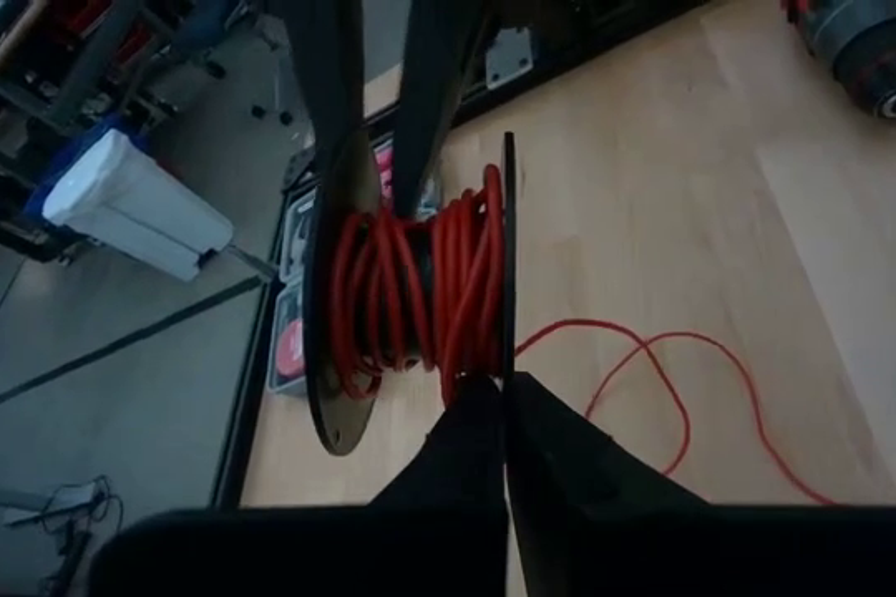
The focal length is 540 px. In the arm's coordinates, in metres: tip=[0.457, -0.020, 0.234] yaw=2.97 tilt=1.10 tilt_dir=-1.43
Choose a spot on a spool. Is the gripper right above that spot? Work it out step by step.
Spool: at (413, 299)
Where the gripper would land: (730, 583)
Offset right in the picture ~ -0.012 m
Offset up in the picture ~ 0.018 m
Picture right, in the arm's axes = (cos(yaw), sin(yaw)) = (cos(2.97), sin(2.97)) = (-0.985, 0.171)
Picture up, in the arm's axes = (-sin(yaw), cos(yaw)) = (-0.171, -0.985)
Move = offset right * picture right + offset up * picture up = -0.012 * (-0.985, 0.171) + 0.018 * (-0.171, -0.985) = (0.009, -0.020) m
New position = tip + move = (0.457, -0.020) + (0.009, -0.020) = (0.466, -0.040) m
Distance to move = sqrt(0.009**2 + (-0.020)**2) = 0.022 m
Lined up (within 0.02 m)? 0.022 >= 0.02, so no
